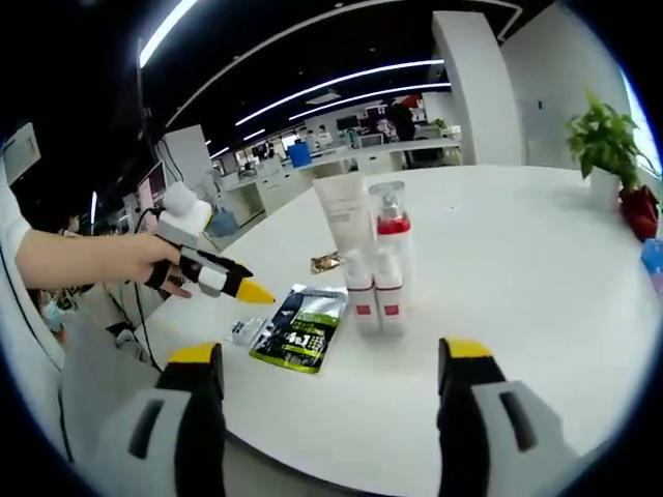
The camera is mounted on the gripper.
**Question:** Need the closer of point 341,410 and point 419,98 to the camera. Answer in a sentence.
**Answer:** Looking at point 341,410 and point 419,98, the camera sits closer to point 341,410.

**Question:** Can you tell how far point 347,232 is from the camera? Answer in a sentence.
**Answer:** The scene depth at point 347,232 is 24 centimeters.

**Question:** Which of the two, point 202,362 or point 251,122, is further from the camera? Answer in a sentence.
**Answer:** Comparing point 251,122 and point 202,362, the more distant object is point 251,122.

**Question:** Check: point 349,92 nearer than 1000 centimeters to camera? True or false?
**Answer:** True.

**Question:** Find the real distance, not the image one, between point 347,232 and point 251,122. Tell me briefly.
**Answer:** Straight-line distance, point 347,232 to point 251,122: 604 centimeters.

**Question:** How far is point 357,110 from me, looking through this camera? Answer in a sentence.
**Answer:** The depth of point 357,110 is 482 centimeters.

